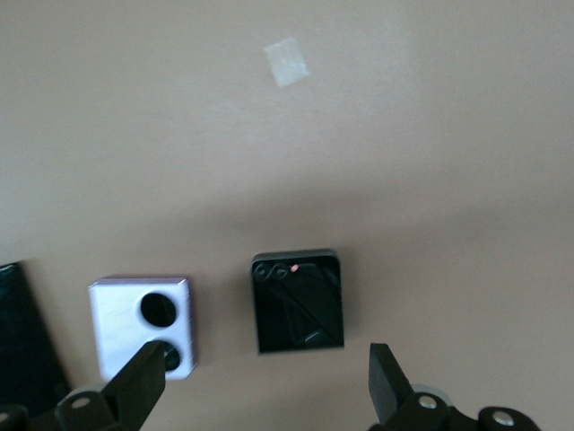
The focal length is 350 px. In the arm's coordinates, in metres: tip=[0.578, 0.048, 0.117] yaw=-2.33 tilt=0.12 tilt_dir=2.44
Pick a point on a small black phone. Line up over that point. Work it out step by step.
Small black phone: at (298, 301)
Where the gripper would land: (275, 272)
Error right in the picture ≈ 0.017 m
Error up in the picture ≈ -0.022 m
Picture right, in the arm's axes = (cos(yaw), sin(yaw)) = (cos(-2.33), sin(-2.33)) = (-0.688, -0.725)
Picture up, in the arm's axes = (-sin(yaw), cos(yaw)) = (0.725, -0.688)
Move = error right * picture right + error up * picture up = 0.017 * (-0.688, -0.725) + (-0.022) * (0.725, -0.688) = (-0.028, 0.003) m
Target = tip + move = (0.578, 0.048) + (-0.028, 0.003) = (0.550, 0.051) m
Length of the move = sqrt((-0.028)^2 + 0.003^2) = 0.028 m
Already lined up (within 0.02 m)? 0.028 >= 0.02, so no
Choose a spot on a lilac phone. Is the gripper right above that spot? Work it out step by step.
Lilac phone: at (143, 324)
Where the gripper would land: (275, 272)
Error right in the picture ≈ -0.107 m
Error up in the picture ≈ -0.044 m
Picture right, in the arm's axes = (cos(yaw), sin(yaw)) = (cos(-2.33), sin(-2.33)) = (-0.688, -0.725)
Picture up, in the arm's axes = (-sin(yaw), cos(yaw)) = (0.725, -0.688)
Move = error right * picture right + error up * picture up = -0.107 * (-0.688, -0.725) + (-0.044) * (0.725, -0.688) = (0.042, 0.108) m
Target = tip + move = (0.578, 0.048) + (0.042, 0.108) = (0.620, 0.156) m
Length of the move = sqrt(0.042^2 + 0.108^2) = 0.116 m
Lined up (within 0.02 m)? 0.116 >= 0.02, so no
